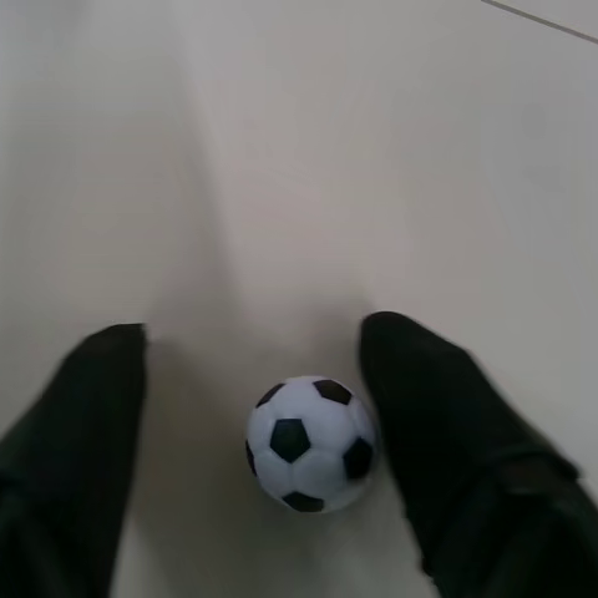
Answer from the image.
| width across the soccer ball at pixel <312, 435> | 2.2 cm |
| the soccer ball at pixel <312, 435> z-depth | 7.8 cm |
